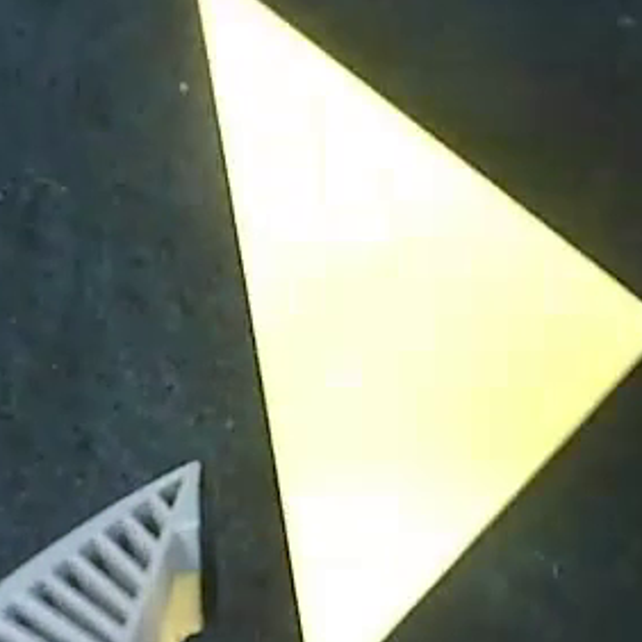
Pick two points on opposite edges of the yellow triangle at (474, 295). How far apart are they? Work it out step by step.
Real size ≈ 4.3 cm
Endpoints: (254, 332), (607, 274)
Apparent size = √((607 - 254)² + (332 - 274)²) = 358 px
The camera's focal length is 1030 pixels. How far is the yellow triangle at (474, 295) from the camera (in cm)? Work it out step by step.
Distance = focal length × real size / apparent size = 1030 × 4.3 / 358 = 12.4 cm
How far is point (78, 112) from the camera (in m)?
0.120
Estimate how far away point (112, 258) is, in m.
0.126
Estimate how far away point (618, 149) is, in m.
0.121
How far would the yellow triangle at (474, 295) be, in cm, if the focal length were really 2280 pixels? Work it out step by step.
Distance = focal length × real size / apparent size = 2280 × 4.3 / 358 = 27.4 cm
